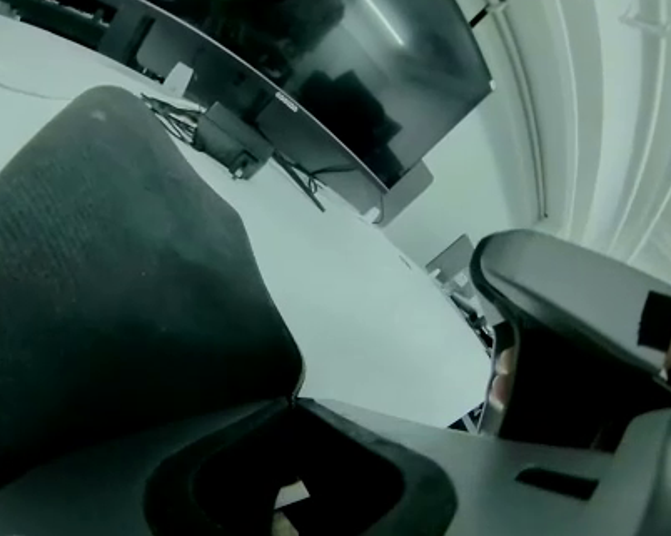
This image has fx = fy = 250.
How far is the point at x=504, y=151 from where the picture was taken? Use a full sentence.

The estimated depth of the point at x=504, y=151 from the camera is 1219 millimeters.

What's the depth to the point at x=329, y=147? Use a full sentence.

In camera coordinates, the point at x=329, y=147 has a depth of 563 millimeters.

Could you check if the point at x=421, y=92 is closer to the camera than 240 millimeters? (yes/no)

No

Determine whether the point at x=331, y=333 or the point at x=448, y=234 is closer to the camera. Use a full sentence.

Of the point at x=331, y=333 and the point at x=448, y=234, nearest the camera position is the point at x=331, y=333.

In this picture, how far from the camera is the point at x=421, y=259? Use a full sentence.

Relative to the camera, the point at x=421, y=259 sits at a depth of 1596 millimeters.

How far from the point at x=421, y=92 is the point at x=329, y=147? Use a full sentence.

The distance of the point at x=329, y=147 from the point at x=421, y=92 is about 230 millimeters.

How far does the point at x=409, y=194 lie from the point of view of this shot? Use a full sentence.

From the viewpoint of this photo, the point at x=409, y=194 is 771 millimeters away.

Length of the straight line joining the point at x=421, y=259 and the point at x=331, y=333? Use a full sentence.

In the real scene, the point at x=421, y=259 and the point at x=331, y=333 are separated by 1504 millimeters, point to point.

